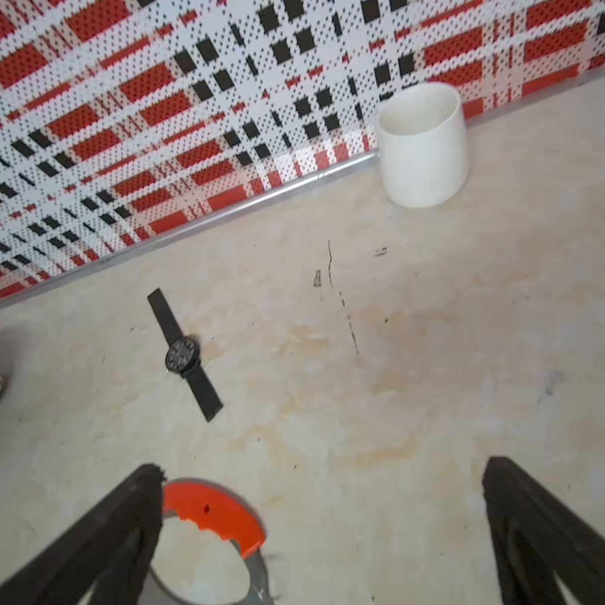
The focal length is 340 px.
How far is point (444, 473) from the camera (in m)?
0.251
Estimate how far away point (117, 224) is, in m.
0.577
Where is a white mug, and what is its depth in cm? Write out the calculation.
Pixel: (404, 120)
Edges: (379, 150), (466, 140)
Span in the image = √((466 − 379)² + (150 − 140)²) = 88 px
Real span ≈ 8.6 cm
Depth = focal length × real span ÷ span in the image = 340 × 8.6 ÷ 88 = 33.2 cm
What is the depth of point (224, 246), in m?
0.476
